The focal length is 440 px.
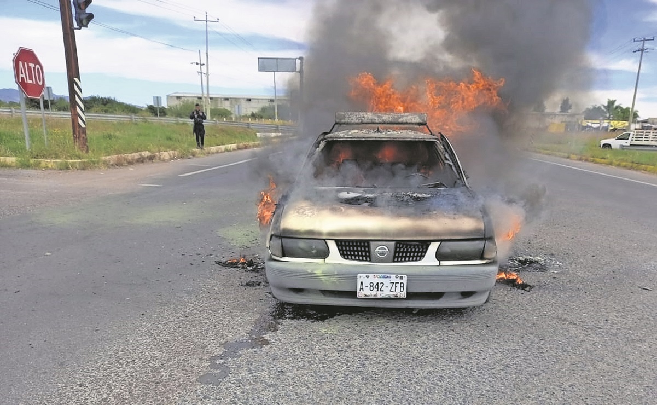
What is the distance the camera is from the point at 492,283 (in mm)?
2916

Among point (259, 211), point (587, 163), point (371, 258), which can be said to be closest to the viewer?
point (371, 258)

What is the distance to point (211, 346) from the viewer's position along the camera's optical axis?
2.77 meters

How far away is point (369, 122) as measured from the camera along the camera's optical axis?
14.8 feet

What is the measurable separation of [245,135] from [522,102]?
938 inches

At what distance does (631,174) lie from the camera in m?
13.9

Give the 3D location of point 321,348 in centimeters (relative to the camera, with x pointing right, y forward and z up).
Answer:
(-4, 276, -92)

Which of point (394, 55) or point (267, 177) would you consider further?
point (394, 55)

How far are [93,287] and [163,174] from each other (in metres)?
7.75

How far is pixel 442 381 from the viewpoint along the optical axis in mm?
2420

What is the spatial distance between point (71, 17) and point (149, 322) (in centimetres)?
1235

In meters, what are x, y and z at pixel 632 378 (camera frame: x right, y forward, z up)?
(1.70, 2.45, -0.99)

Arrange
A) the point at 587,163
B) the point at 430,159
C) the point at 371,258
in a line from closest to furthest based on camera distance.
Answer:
the point at 371,258, the point at 430,159, the point at 587,163

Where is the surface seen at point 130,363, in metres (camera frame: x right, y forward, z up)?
(-1.16, 2.57, -0.94)

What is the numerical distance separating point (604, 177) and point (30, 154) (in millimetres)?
16366

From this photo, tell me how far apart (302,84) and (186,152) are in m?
9.14

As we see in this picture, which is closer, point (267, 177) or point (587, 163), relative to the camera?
point (267, 177)

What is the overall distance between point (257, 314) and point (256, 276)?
811 millimetres

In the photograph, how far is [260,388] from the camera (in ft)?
7.64

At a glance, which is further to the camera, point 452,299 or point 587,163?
point 587,163

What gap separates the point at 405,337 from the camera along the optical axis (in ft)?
9.52

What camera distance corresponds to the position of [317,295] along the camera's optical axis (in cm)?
293

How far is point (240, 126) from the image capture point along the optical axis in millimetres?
37219
